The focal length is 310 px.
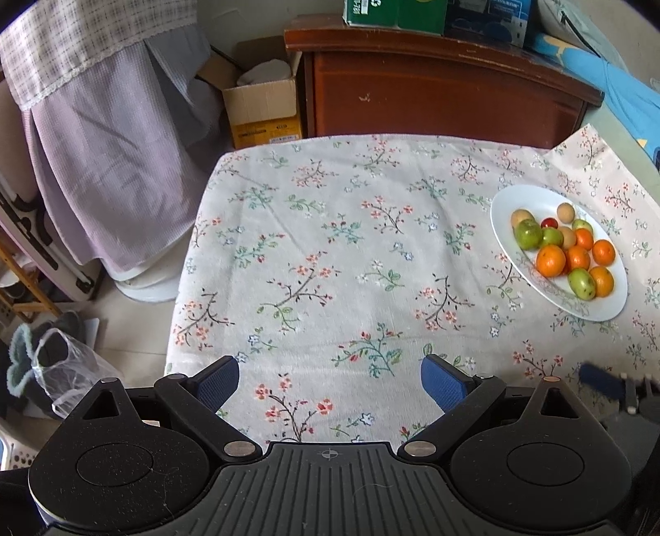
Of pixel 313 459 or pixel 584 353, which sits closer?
pixel 313 459

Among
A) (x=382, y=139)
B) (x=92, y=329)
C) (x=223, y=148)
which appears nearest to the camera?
(x=382, y=139)

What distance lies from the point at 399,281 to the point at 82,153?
502 millimetres

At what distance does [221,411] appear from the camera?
195mm

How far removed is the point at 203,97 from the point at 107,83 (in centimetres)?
17.0

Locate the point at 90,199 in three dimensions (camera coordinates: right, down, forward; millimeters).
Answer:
(-406, -144, 387)

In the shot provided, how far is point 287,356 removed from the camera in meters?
0.224

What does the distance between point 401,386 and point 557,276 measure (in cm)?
21.0

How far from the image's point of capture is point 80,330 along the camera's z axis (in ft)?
1.784

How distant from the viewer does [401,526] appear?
0.039 m

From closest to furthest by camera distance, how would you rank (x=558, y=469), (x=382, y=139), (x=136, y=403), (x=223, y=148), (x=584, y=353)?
(x=558, y=469)
(x=136, y=403)
(x=584, y=353)
(x=382, y=139)
(x=223, y=148)

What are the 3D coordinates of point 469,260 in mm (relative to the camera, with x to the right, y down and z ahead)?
(135, -24, 280)

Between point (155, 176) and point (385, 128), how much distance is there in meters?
0.374

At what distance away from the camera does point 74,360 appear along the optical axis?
0.382 metres

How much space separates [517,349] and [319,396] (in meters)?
0.168

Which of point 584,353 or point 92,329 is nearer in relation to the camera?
point 584,353

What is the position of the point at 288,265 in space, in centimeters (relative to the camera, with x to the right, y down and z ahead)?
(-3.8, -1.8, 27.5)

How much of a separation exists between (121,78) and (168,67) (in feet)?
0.249

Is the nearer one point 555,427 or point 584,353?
point 555,427

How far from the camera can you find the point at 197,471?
0.050 m

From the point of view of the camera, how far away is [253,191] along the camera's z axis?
0.338 metres

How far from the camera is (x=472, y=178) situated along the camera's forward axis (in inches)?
14.04

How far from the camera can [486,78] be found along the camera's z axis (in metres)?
0.306
